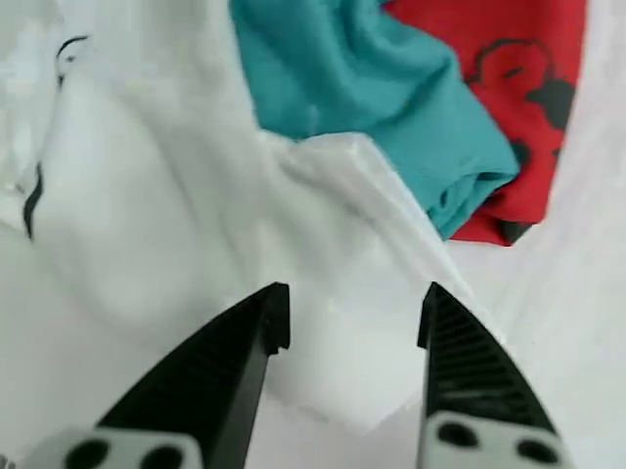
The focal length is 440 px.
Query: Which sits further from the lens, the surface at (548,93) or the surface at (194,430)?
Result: Of the surface at (194,430) and the surface at (548,93), the one with the larger depth is the surface at (548,93).
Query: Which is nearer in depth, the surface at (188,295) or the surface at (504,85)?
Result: Of the surface at (188,295) and the surface at (504,85), the camera is closer to the surface at (504,85).
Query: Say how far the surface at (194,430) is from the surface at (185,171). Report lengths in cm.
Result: The Euclidean distance from the surface at (194,430) to the surface at (185,171) measures 14.0 centimeters.
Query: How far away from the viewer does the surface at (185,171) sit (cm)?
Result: The distance between the lens and the surface at (185,171) is 19.9 centimeters.
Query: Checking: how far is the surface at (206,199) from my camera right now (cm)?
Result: Along the camera's viewing axis, the surface at (206,199) is 19.7 centimeters out.
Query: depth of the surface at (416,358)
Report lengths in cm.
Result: Relative to the camera, the surface at (416,358) sits at a depth of 18.2 centimeters.
